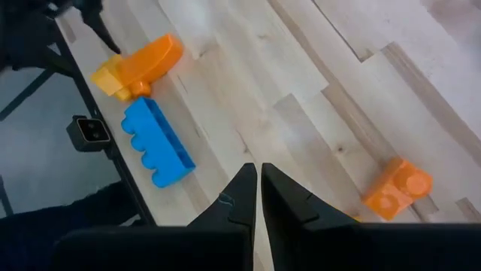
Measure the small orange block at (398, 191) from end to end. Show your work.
Actual span ≈ 6.4 cm
Edge pixels: (381, 215), (416, 167)
Span in pixels = √((416 - 381)² + (215 - 167)²) = 59 px
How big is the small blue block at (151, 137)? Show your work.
Actual span ≈ 13.1 cm
Edge pixels: (131, 105), (178, 180)
Span in pixels = √((178 - 131)² + (180 - 105)²) = 89 px
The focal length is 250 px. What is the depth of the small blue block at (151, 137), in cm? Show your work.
Distance = focal length · actual span / span in pixels = 250 · 13.1 / 89 = 36.8 cm
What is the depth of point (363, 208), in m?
0.289
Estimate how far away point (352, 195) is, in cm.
29.3
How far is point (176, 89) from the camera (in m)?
0.370
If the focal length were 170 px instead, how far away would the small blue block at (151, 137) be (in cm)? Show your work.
Distance = focal length · actual span / span in pixels = 170 · 13.1 / 89 = 25.0 cm
